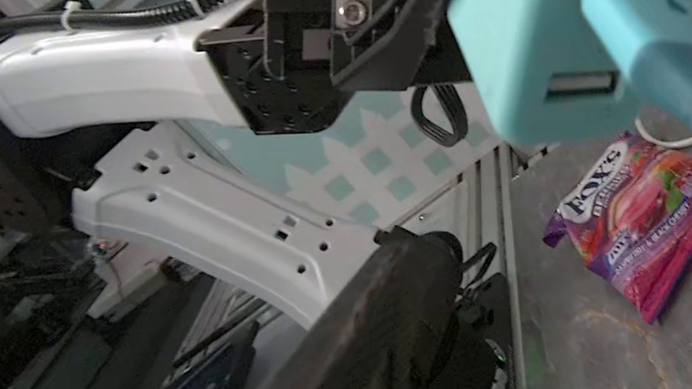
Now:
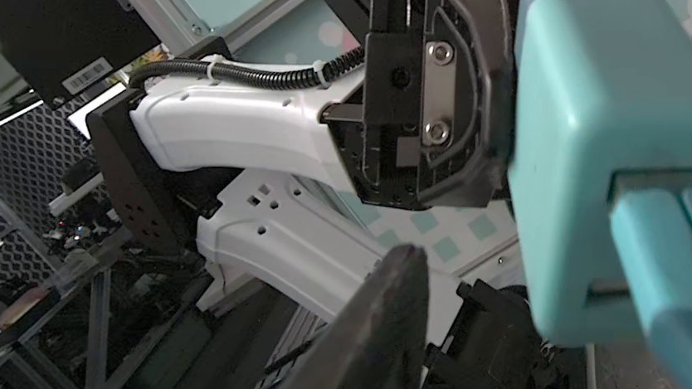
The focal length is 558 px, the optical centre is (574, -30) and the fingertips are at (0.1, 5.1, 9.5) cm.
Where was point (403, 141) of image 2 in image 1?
[310, 33]
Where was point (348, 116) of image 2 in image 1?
[230, 38]
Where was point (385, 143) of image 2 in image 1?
[289, 34]
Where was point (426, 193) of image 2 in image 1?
[343, 74]
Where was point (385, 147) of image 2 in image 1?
[289, 39]
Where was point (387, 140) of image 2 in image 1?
[292, 32]
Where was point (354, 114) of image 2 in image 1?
[238, 32]
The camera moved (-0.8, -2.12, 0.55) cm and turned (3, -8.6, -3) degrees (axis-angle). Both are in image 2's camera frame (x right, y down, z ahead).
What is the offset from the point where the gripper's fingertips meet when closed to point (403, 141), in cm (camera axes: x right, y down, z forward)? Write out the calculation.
Same point in image 1: (310, 33)
Lens distortion: small, but non-square pixels can throw off triangulation
Estimated depth ≈ 18.6 cm
Right of the camera ≈ -5.7 cm
Down from the camera ≈ 5.3 cm
From the fingertips = (right, down, depth) - fingertips = (-5.7, 5.3, 18.6) - (0.1, 5.1, 9.5) = (-5.8, 0.2, 9.1) cm
Between the fingers? no
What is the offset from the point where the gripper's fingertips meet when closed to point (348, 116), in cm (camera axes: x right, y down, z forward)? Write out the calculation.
Same point in image 1: (230, 38)
Lens distortion: small, but non-square pixels can throw off triangulation
Estimated depth ≈ 30.7 cm
Right of the camera ≈ -12.5 cm
Down from the camera ≈ 7.5 cm
From the fingertips = (right, down, depth) - fingertips = (-12.5, 7.5, 30.7) - (0.1, 5.1, 9.5) = (-12.6, 2.4, 21.2) cm
Between the fingers? no
